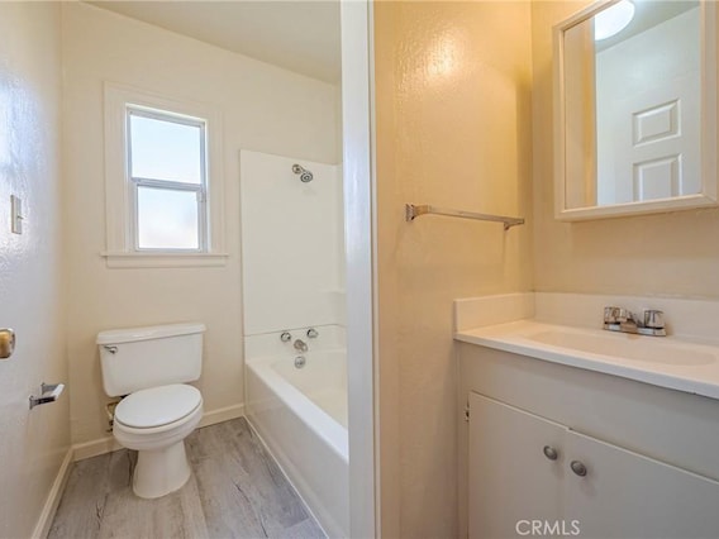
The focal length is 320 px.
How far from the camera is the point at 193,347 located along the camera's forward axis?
76.8 inches

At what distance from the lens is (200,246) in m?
2.18

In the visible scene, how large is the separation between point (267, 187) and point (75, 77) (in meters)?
1.15

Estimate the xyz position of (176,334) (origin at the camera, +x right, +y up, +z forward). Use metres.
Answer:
(-1.07, -0.38, 1.90)

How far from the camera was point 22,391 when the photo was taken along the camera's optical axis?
1.08m

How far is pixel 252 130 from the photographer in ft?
7.57

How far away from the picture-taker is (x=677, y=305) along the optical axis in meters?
1.02

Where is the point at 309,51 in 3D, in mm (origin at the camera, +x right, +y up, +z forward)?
(-345, 1509, 2245)

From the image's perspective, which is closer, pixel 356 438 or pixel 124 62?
pixel 356 438

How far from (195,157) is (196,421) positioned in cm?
163

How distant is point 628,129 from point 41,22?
2.43m

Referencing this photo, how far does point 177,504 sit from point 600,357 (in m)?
1.77

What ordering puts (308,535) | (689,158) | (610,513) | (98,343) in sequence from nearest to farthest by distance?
1. (610,513)
2. (689,158)
3. (308,535)
4. (98,343)

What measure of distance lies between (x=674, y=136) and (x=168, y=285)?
2.46 metres

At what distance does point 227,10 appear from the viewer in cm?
188

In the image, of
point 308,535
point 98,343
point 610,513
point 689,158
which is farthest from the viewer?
point 98,343

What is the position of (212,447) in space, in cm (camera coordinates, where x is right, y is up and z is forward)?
(-86, -104, 190)

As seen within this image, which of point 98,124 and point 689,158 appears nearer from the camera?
point 689,158

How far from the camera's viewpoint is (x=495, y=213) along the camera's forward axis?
124 cm

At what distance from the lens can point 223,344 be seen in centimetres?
221

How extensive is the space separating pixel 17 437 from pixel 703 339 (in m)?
2.14

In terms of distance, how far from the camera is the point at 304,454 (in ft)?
4.77

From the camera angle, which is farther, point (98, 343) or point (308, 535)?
point (98, 343)
